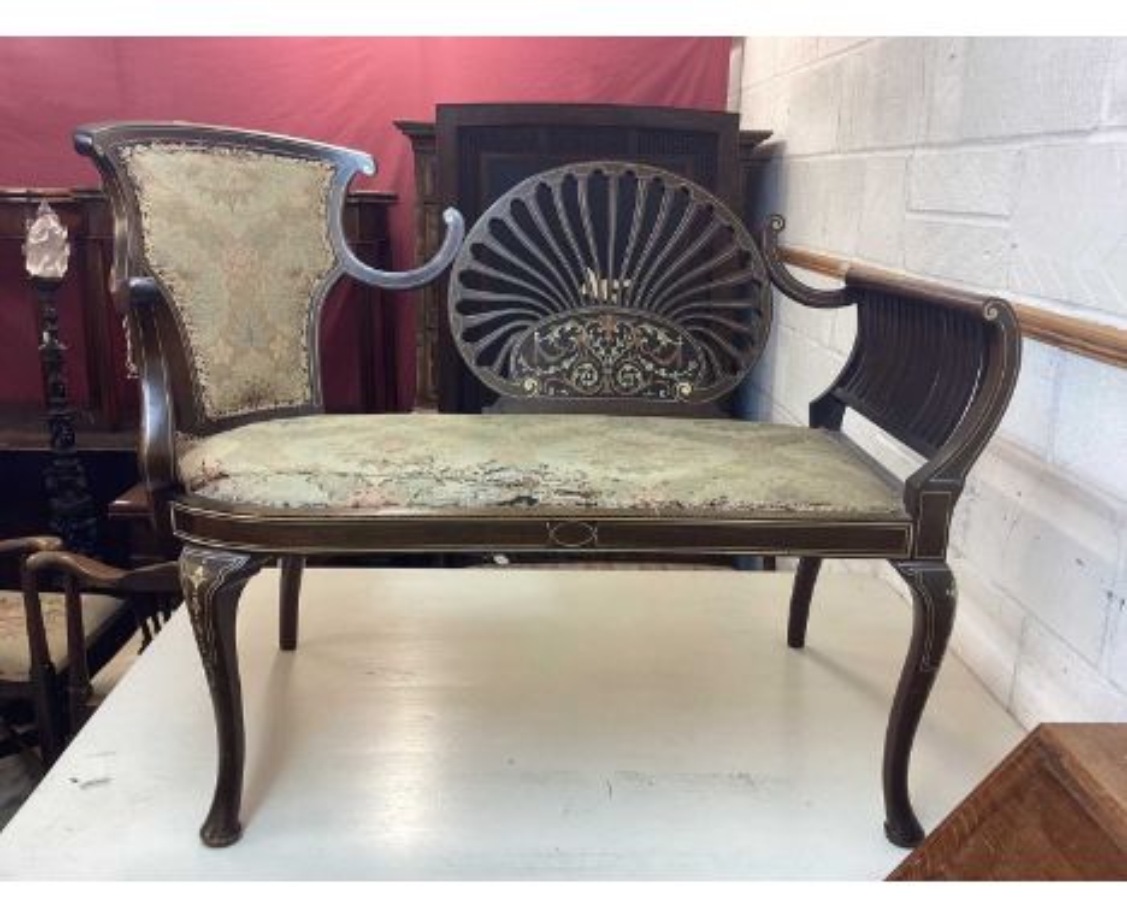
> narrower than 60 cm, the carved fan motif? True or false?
true
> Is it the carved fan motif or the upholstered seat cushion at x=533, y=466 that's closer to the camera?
the upholstered seat cushion
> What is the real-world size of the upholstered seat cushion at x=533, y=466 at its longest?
88 cm
